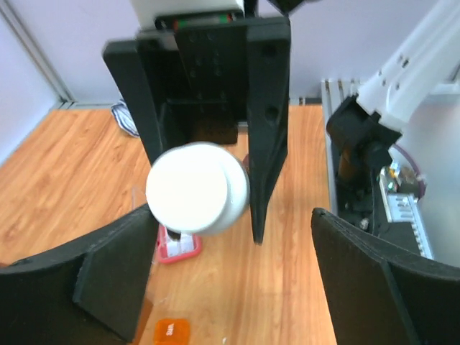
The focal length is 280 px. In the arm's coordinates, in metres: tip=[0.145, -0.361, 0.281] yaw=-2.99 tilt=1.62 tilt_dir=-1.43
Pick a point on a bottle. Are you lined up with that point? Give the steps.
Bottle: pixel (197, 187)
Where the gripper would land, going straight down: (233, 210)
Gap right in the picture ≈ -0.011 m
Gap up in the picture ≈ -0.006 m (as if seen from straight overhead; perspective puts the point's pixel above the landing spot)
Picture right, in the arm's axes = (cos(yaw), sin(yaw)) = (cos(-2.99), sin(-2.99)) = (-0.989, -0.151)
Picture up, in the arm's axes = (-sin(yaw), cos(yaw)) = (0.151, -0.989)
Move = gap right × picture right + gap up × picture up = -0.011 × (-0.989, -0.151) + (-0.006) × (0.151, -0.989) = (0.010, 0.008) m
New position = tip + move = (0.145, -0.361) + (0.010, 0.008) = (0.155, -0.353) m
Length of the move = √(0.010² + 0.008²) = 0.013 m
Lined up (within 0.02 m)? 0.013 < 0.02, so yes
